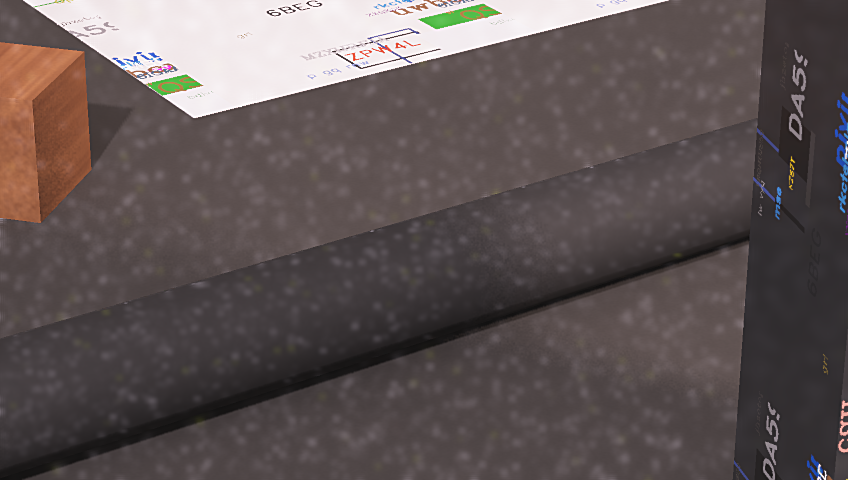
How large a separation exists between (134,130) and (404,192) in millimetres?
75

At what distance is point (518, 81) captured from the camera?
2.092ft

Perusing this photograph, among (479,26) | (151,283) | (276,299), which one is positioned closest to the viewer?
(276,299)

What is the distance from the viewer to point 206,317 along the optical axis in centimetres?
47.2

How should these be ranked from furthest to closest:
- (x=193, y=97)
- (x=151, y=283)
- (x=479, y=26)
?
(x=479, y=26), (x=193, y=97), (x=151, y=283)

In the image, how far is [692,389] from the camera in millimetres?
496

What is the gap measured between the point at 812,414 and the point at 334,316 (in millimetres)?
123

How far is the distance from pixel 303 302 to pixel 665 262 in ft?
0.306

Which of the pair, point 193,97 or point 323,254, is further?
point 193,97

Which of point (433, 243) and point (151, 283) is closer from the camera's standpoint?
point (433, 243)

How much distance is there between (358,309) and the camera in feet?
1.600

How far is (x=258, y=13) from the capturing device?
67.9 centimetres

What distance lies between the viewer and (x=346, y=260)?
491 millimetres

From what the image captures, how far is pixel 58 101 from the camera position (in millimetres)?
563

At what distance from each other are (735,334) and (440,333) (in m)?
0.062

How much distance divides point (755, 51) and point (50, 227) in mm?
202

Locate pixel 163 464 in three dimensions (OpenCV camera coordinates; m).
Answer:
(-0.049, 0.042, 0.469)

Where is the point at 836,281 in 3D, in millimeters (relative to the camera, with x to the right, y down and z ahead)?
(62, 6, 375)

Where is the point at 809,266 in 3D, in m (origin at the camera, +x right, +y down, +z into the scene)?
(0.060, 0.004, 0.384)

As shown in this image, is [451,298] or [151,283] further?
[151,283]

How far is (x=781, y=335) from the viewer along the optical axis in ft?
1.307

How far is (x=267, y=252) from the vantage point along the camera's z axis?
0.549 m

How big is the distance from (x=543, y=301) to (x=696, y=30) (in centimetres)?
17.2
